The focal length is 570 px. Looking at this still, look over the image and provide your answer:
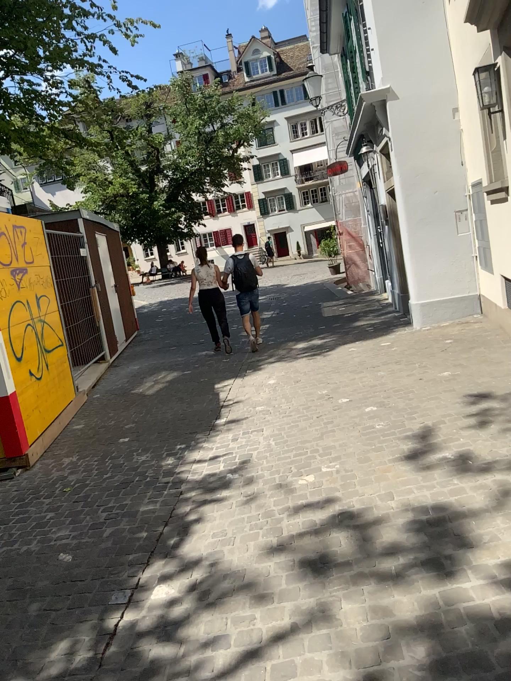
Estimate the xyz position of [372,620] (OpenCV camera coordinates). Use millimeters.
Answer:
(420, 1019, 2059)

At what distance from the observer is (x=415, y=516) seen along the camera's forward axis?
105 inches

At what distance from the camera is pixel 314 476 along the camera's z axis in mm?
3434

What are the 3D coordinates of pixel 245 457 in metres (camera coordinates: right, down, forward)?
(-0.08, 0.85, 4.05)

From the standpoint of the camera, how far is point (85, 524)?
11.2 ft

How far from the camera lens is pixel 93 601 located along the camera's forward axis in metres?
2.62

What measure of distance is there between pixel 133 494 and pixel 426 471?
1.88m

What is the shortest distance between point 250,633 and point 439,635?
694 millimetres

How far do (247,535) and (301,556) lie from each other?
405mm

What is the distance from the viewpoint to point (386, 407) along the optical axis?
14.1 ft

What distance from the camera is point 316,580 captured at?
2379 mm

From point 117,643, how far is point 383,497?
1.44 metres

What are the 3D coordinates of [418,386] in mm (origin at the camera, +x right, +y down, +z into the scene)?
(1306, 382, 4605)

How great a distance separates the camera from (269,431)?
4.50m

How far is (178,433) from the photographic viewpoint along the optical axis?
4906 millimetres

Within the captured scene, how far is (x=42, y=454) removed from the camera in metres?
4.85

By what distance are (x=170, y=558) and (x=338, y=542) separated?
0.86m
